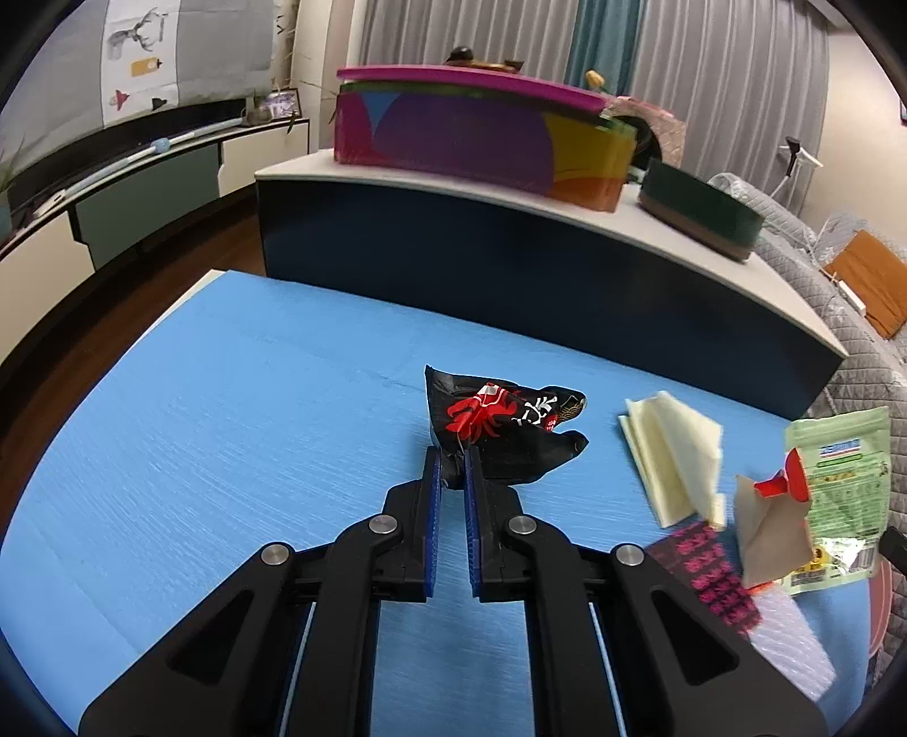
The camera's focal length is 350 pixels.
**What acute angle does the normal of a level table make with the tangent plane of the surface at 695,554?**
roughly 59°

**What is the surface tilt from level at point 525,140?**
roughly 88°

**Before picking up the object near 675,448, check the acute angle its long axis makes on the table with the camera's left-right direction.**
roughly 80°

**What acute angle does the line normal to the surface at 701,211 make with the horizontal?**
roughly 5°

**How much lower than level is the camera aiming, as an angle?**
roughly 43°

